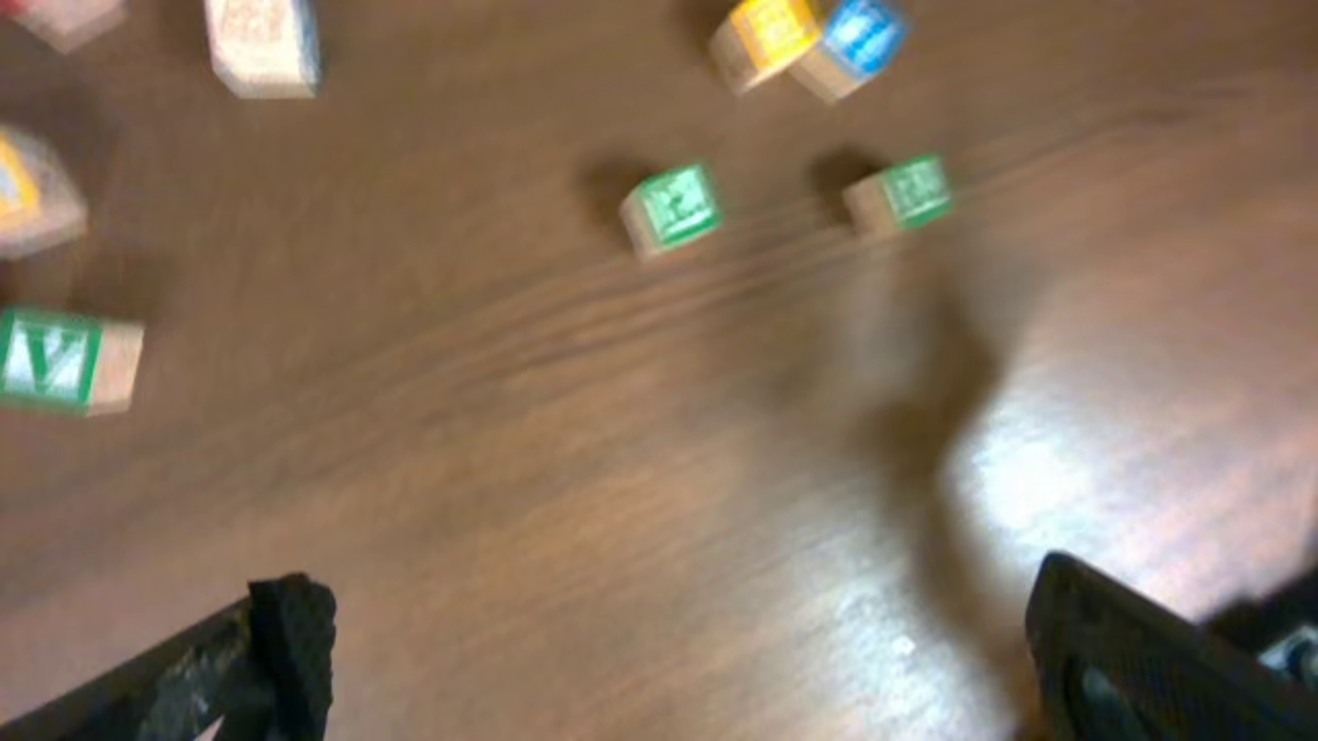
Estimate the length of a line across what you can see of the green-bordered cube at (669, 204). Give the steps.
True size ~ 3.1 cm
Opposite edges: (660, 176), (682, 243)
Size in the image = sqrt((682 - 660)**2 + (243 - 176)**2) = 71 px
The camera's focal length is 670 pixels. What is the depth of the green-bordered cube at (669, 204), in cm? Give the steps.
Distance from the camera = focal length * true size / size in the image = 670 * 3.1 / 71 = 29.3 cm
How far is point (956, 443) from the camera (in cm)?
37.4
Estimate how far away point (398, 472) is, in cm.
29.9
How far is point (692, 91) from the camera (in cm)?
32.9
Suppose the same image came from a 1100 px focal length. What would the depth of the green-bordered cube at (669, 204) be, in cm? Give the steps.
Distance from the camera = focal length * true size / size in the image = 1100 * 3.1 / 71 = 48.0 cm
